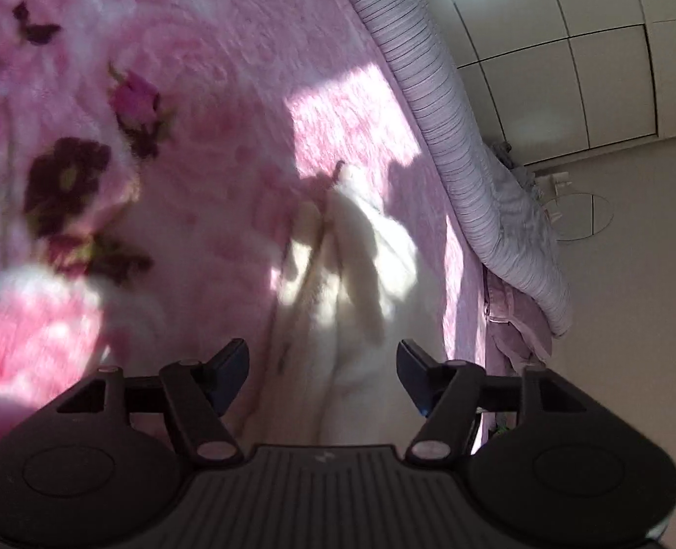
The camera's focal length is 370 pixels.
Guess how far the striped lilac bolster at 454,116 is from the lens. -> 29.3 in.
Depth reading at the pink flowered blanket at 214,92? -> 8.0 in.
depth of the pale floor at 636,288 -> 57.7 in.
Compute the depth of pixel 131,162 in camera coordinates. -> 5.5 in.
